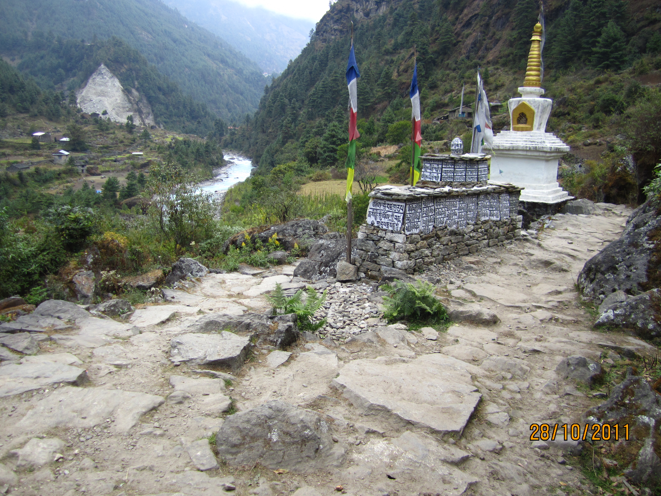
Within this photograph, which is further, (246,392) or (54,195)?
(54,195)

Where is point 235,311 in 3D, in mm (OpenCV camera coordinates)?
(-1314, 889, 5421)

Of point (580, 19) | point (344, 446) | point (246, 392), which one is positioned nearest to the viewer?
point (344, 446)

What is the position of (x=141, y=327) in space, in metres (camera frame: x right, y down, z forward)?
(-2.28, 0.95, 4.70)

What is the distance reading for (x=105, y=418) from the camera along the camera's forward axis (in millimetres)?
2828

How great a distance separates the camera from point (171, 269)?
7191mm

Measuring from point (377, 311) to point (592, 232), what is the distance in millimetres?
6776

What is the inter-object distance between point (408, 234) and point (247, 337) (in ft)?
10.8

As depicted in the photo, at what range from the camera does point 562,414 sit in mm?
3086

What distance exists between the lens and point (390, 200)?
6388 millimetres

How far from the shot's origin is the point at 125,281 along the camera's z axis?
653 cm

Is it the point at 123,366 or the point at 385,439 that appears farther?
the point at 123,366

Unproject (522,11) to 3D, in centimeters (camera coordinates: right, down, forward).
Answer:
(2194, -2704, 4413)

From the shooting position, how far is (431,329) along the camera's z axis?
478 centimetres

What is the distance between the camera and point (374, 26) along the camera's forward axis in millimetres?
75504

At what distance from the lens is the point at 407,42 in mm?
59606

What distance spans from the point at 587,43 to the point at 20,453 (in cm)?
4685

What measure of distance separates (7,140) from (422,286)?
79.5 m

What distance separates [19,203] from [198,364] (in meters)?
37.3

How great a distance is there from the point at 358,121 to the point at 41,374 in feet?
119

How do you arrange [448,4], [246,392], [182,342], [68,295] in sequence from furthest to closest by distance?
[448,4] → [68,295] → [182,342] → [246,392]

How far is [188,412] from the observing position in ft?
9.84

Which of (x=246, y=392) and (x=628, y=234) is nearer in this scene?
(x=246, y=392)
